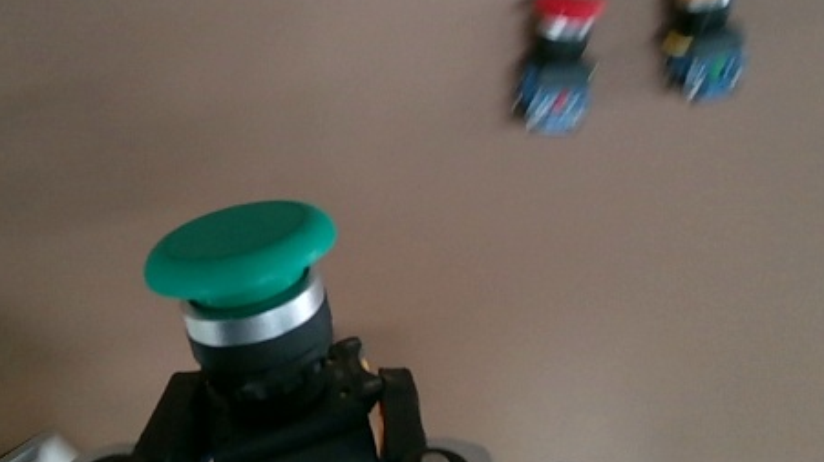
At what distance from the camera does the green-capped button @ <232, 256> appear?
133 millimeters
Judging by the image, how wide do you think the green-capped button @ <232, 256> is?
38 millimeters
